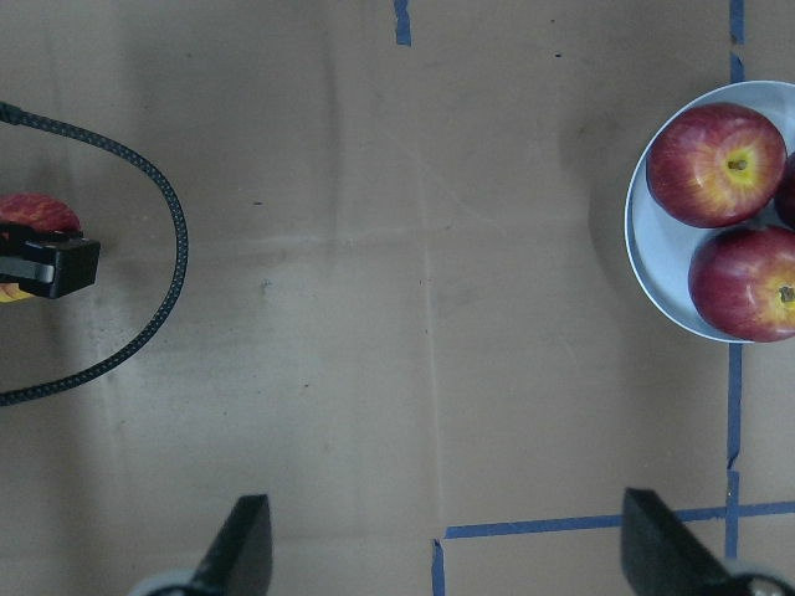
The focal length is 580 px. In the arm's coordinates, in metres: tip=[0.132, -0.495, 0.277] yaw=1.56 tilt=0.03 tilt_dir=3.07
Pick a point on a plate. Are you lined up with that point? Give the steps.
Plate: at (661, 242)
Where the gripper would land: (416, 345)
Error right in the picture ≈ 0.178 m
Error up in the picture ≈ 0.073 m
Picture right, in the arm's axes = (cos(yaw), sin(yaw)) = (cos(1.56), sin(1.56)) = (0.011, 1.000)
Picture up, in the arm's axes = (-sin(yaw), cos(yaw)) = (-1.000, 0.011)
Move = error right * picture right + error up * picture up = 0.178 * (0.011, 1.000) + 0.073 * (-1.000, 0.011) = (-0.071, 0.179) m
New position = tip + move = (0.132, -0.495) + (-0.071, 0.179) = (0.061, -0.316) m
Distance to move = sqrt((-0.071)^2 + 0.179^2) = 0.193 m
Lined up (within 0.02 m)? 0.193 >= 0.02, so no
